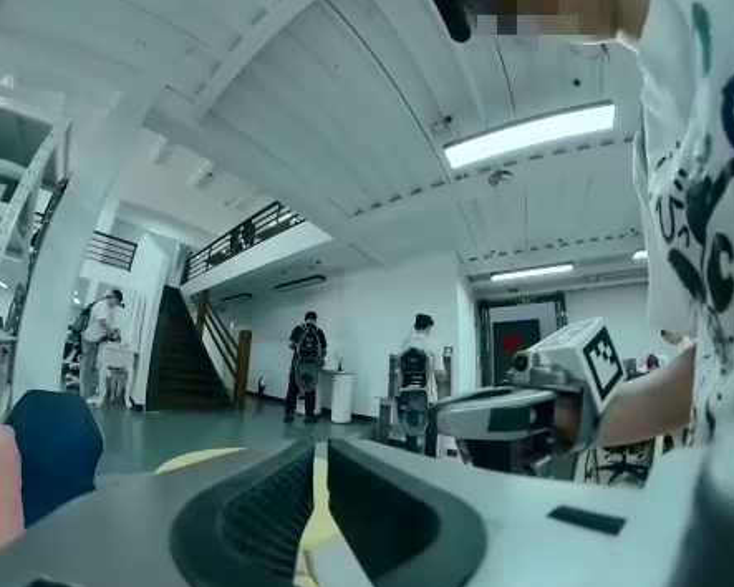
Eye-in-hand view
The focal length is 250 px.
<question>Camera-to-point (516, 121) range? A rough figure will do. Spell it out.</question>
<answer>One hundred thirty-nine centimetres</answer>
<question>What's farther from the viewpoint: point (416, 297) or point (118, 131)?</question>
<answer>Point (416, 297)</answer>
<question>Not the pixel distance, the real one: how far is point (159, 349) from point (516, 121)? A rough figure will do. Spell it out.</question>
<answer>Four hundred eleven centimetres</answer>
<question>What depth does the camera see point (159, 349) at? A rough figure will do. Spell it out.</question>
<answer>Two hundred forty-four centimetres</answer>
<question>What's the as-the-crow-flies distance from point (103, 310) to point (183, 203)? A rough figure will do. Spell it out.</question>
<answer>Four hundred eighty-two centimetres</answer>
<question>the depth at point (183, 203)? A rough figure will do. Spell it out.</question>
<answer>Five hundred sixty-three centimetres</answer>
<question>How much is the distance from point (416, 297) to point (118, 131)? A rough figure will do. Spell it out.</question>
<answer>Three hundred sixty-six centimetres</answer>
